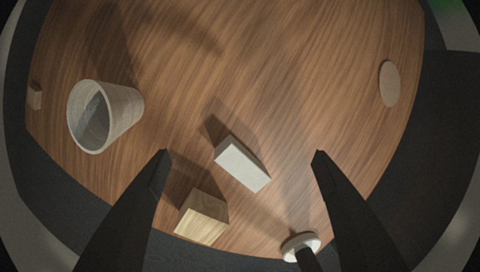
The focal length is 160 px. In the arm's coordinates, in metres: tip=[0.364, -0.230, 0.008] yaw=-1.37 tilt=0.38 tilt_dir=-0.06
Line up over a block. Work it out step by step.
Block: at (241, 164)
Going straight down, the gripper lands at: (232, 124)
Gap right in the picture ≈ 0.007 m
Gap up in the picture ≈ -0.037 m
Picture right, in the arm's axes = (cos(yaw), sin(yaw)) = (cos(-1.37), sin(-1.37)) = (0.199, -0.980)
Picture up, in the arm's axes = (-sin(yaw), cos(yaw)) = (0.980, 0.199)
Move = gap right × picture right + gap up × picture up = 0.007 × (0.199, -0.980) + (-0.037) × (0.980, 0.199) = (-0.035, -0.014) m
Goal = tip + move = (0.364, -0.230) + (-0.035, -0.014) = (0.329, -0.244) m
Length of the move = √((-0.035)² + (-0.014)²) = 0.038 m
Lined up to begin with (within 0.02 m)? 0.038 ≥ 0.02, so no
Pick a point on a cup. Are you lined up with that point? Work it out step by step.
Cup: at (95, 113)
Going straight down, the gripper lands at: (232, 124)
Gap right in the picture ≈ -0.159 m
Gap up in the picture ≈ 0.027 m
Picture right, in the arm's axes = (cos(yaw), sin(yaw)) = (cos(-1.37), sin(-1.37)) = (0.199, -0.980)
Picture up, in the arm's axes = (-sin(yaw), cos(yaw)) = (0.980, 0.199)
Move = gap right × picture right + gap up × picture up = -0.159 × (0.199, -0.980) + 0.027 × (0.980, 0.199) = (-0.005, 0.161) m
Goal = tip + move = (0.364, -0.230) + (-0.005, 0.161) = (0.359, -0.069) m
Length of the move = √((-0.005)² + 0.161²) = 0.161 m
Lined up (within 0.02 m)? 0.161 ≥ 0.02, so no
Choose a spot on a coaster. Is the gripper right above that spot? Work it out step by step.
Coaster: at (389, 84)
Going straight down, the gripper lands at: (232, 124)
Gap right in the picture ≈ 0.283 m
Gap up in the picture ≈ 0.079 m
Picture right, in the arm's axes = (cos(yaw), sin(yaw)) = (cos(-1.37), sin(-1.37)) = (0.199, -0.980)
Picture up, in the arm's axes = (-sin(yaw), cos(yaw)) = (0.980, 0.199)
Move = gap right × picture right + gap up × picture up = 0.283 × (0.199, -0.980) + 0.079 × (0.980, 0.199) = (0.134, -0.262) m
Goal = tip + move = (0.364, -0.230) + (0.134, -0.262) = (0.498, -0.492) m
Length of the move = √(0.134² + (-0.262)²) = 0.294 m
Lined up (within 0.02 m)? 0.294 ≥ 0.02, so no
